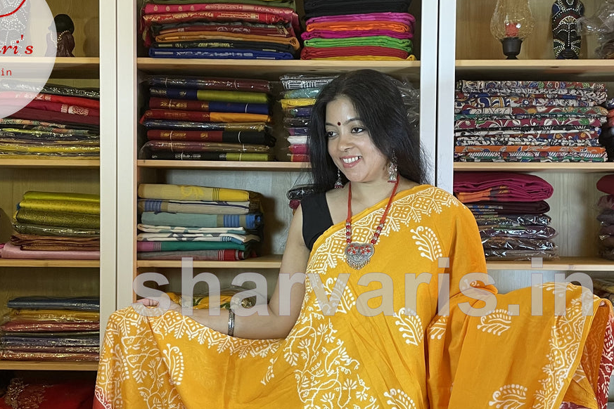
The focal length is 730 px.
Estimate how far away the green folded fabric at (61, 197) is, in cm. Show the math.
Edges: (23, 195), (100, 198)
True size ≈ 26.9 cm
Size in the image = √((100 - 23)² + (198 - 195)²) = 77 px
Distance from the camera = focal length × true size / size in the image = 730 × 26.9 / 77 = 255.0 cm
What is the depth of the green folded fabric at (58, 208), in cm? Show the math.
Edges: (18, 203), (100, 208)
True size ≈ 28.7 cm
Size in the image = √((100 - 18)² + (208 - 203)²) = 82 px
Distance from the camera = focal length × true size / size in the image = 730 × 28.7 / 82 = 255.5 cm
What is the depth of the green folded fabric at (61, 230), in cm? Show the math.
Edges: (12, 227), (99, 234)
True size ≈ 30.4 cm
Size in the image = √((99 - 12)² + (234 - 227)²) = 87 px
Distance from the camera = focal length × true size / size in the image = 730 × 30.4 / 87 = 255.1 cm
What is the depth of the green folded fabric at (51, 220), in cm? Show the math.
Edges: (14, 215), (99, 222)
True size ≈ 30.0 cm
Size in the image = √((99 - 14)² + (222 - 215)²) = 85 px
Distance from the camera = focal length × true size / size in the image = 730 × 30.0 / 85 = 257.6 cm
